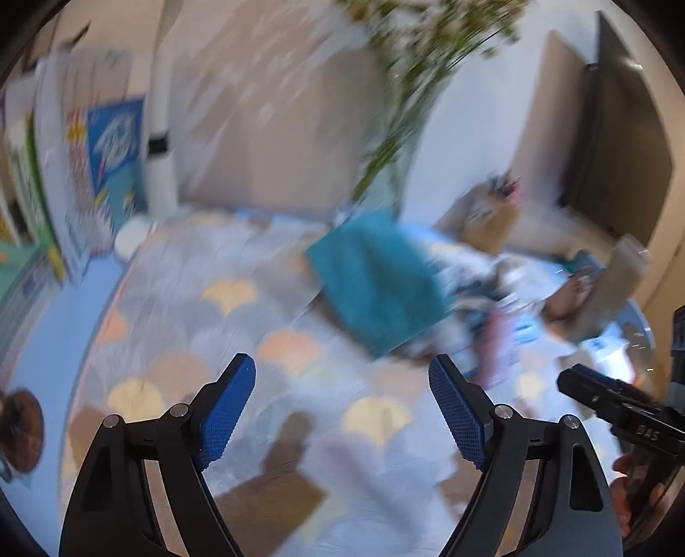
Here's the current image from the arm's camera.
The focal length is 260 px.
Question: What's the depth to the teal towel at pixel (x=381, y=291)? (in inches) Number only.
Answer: 8.8

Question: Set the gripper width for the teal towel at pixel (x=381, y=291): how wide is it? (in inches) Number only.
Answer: 3.6

